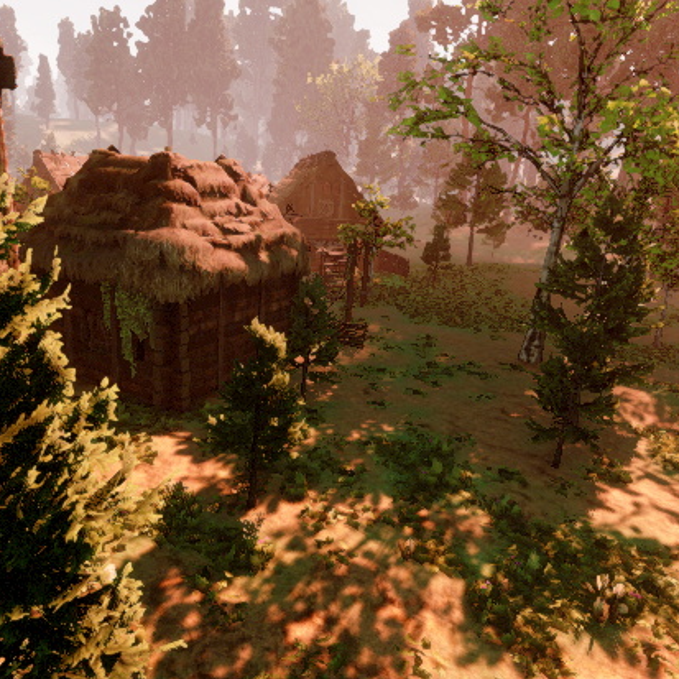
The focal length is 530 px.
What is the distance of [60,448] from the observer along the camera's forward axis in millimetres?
3408

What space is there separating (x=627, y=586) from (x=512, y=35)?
182 ft

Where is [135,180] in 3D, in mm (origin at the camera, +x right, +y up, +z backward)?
(-5620, 4366, -14136)

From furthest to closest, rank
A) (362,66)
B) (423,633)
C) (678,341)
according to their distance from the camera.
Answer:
(362,66) > (678,341) > (423,633)

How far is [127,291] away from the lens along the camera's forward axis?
12.8 meters

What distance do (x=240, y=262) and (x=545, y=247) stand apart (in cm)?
4408

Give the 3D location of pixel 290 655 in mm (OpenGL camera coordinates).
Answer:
(-691, -4296, -7107)

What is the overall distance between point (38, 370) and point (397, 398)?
1334cm

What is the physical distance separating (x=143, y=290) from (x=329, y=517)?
6974 mm

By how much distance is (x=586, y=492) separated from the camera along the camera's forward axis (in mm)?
11883

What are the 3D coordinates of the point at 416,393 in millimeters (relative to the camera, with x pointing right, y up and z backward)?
(2438, -1755, -17129)

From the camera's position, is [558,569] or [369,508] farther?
[369,508]

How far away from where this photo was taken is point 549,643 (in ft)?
25.4

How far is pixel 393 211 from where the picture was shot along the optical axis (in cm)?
7937

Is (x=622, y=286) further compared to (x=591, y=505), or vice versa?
(x=622, y=286)

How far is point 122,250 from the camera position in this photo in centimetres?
1293

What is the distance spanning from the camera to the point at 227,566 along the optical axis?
27.6ft

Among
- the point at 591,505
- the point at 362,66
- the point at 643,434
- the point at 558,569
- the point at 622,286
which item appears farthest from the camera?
the point at 362,66

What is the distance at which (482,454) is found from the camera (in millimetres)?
13233

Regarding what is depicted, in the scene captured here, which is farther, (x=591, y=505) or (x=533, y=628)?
(x=591, y=505)

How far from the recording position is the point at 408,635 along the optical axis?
7.63m

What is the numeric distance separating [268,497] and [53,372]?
7.17 m

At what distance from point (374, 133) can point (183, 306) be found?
2618 inches
